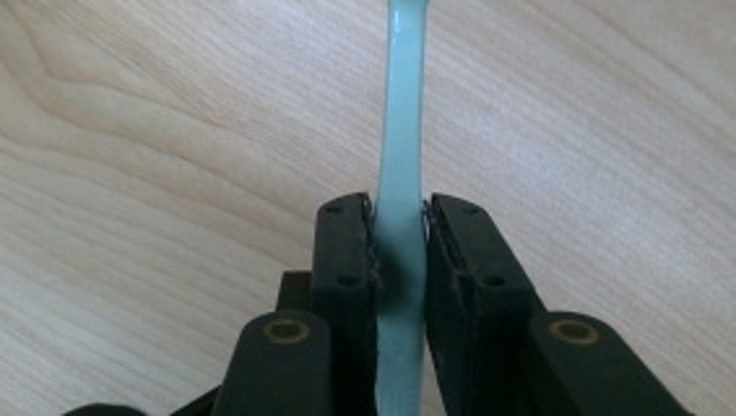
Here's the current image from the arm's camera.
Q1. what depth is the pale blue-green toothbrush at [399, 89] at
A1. 103 mm.

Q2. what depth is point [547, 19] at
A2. 163 mm.

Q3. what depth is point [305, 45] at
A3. 169 mm.

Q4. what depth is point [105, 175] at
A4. 173 mm.

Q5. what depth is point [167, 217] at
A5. 172 mm.

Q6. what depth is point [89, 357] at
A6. 174 mm.

